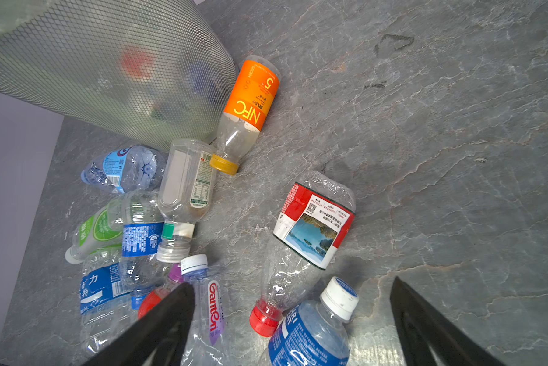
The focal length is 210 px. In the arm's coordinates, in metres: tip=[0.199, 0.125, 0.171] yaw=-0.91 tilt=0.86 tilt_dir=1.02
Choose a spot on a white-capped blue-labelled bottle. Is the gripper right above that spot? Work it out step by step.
White-capped blue-labelled bottle: at (310, 338)
Going straight down, the gripper lands at: (343, 266)
Gap right in the image ≈ -0.024 m
Gap up in the image ≈ -0.050 m
Image right, in the arm's axes = (cos(yaw), sin(yaw)) = (cos(-0.91), sin(-0.91)) = (0.614, -0.790)
Image up, in the arm's axes = (-sin(yaw), cos(yaw)) = (0.790, 0.614)
Move = gap right * image right + gap up * image up = -0.024 * (0.614, -0.790) + (-0.050) * (0.790, 0.614) = (-0.054, -0.012) m
New position = tip + move = (0.199, 0.125) + (-0.054, -0.012) = (0.145, 0.113) m
Distance to move = sqrt((-0.054)^2 + (-0.012)^2) = 0.055 m
Lined up (within 0.02 m)? 0.055 >= 0.02, so no
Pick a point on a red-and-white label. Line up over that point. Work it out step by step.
Red-and-white label: at (314, 223)
Going straight down, the gripper lands at: (343, 266)
Gap right in the image ≈ -0.020 m
Gap up in the image ≈ 0.042 m
Image right, in the arm's axes = (cos(yaw), sin(yaw)) = (cos(-0.91), sin(-0.91)) = (0.614, -0.790)
Image up, in the arm's axes = (-sin(yaw), cos(yaw)) = (0.790, 0.614)
Move = gap right * image right + gap up * image up = -0.020 * (0.614, -0.790) + 0.042 * (0.790, 0.614) = (0.021, 0.042) m
New position = tip + move = (0.199, 0.125) + (0.021, 0.042) = (0.220, 0.167) m
Distance to move = sqrt(0.021^2 + 0.042^2) = 0.047 m
Lined up already (within 0.02 m)? 0.047 >= 0.02, so no
